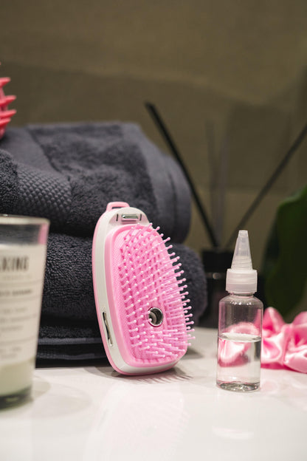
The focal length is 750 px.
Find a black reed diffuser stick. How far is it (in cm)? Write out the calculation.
Location: (183, 166)
Edges: (150, 103), (217, 246)
Span in the image = sqrt((217 - 150)^2 + (246 - 103)^2) = 158 px
Actual span ≈ 15.8 cm
Depth = focal length * actual span / span in the image = 750 * 15.8 / 158 = 75.0 cm
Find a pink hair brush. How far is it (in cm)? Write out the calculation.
Location: (138, 293)
Edges: (119, 203), (154, 371)
Span in the image = sqrt((154 - 119)^2 + (371 - 203)^2) = 172 px
Actual span ≈ 12.9 cm
Depth = focal length * actual span / span in the image = 750 * 12.9 / 172 = 56.2 cm
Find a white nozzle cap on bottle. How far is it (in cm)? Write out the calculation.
Location: (241, 268)
Edges: (240, 293), (243, 230)
Span in the image = sqrt((243 - 240)^2 + (293 - 230)^2) = 63 px
Actual span ≈ 4.6 cm
Depth = focal length * actual span / span in the image = 750 * 4.6 / 63 = 54.8 cm
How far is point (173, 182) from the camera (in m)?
0.667
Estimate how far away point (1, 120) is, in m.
0.636
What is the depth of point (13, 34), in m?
0.817
